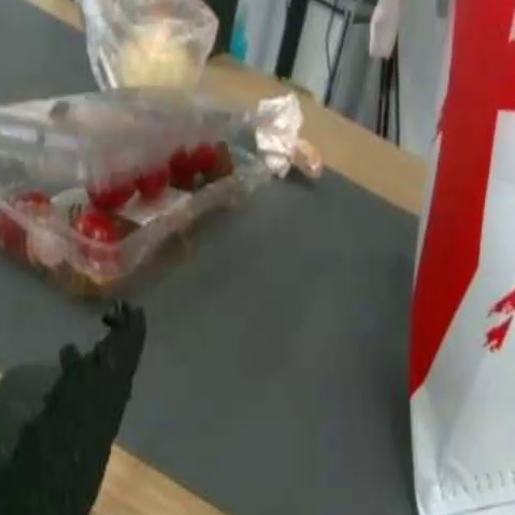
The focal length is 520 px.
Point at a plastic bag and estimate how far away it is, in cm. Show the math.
Pixel: (151, 32)
Opposite edges: (82, 13), (211, 10)
Size in the image = sqrt((211 - 82)^2 + (13 - 10)^2) = 129 px
True size ≈ 10.8 cm
Distance from the camera = focal length * true size / size in the image = 520 * 10.8 / 129 = 43.5 cm
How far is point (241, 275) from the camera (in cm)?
33.6
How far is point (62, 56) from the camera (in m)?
0.48
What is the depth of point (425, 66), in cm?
268.6
